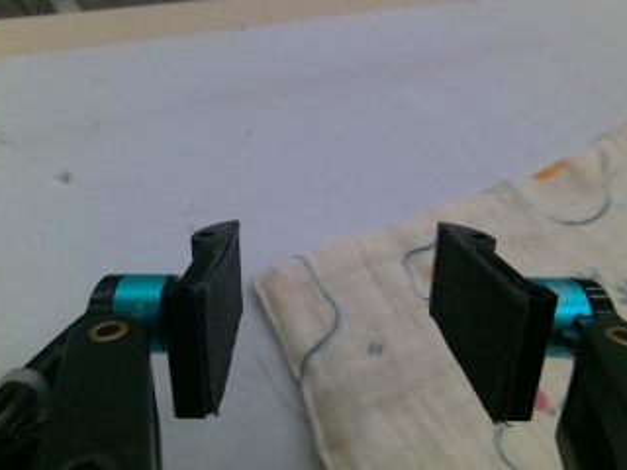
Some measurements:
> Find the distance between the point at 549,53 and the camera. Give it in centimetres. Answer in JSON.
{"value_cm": 32}
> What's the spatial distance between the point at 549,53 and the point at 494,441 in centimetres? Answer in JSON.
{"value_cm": 29}
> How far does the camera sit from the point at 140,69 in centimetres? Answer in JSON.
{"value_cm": 22}
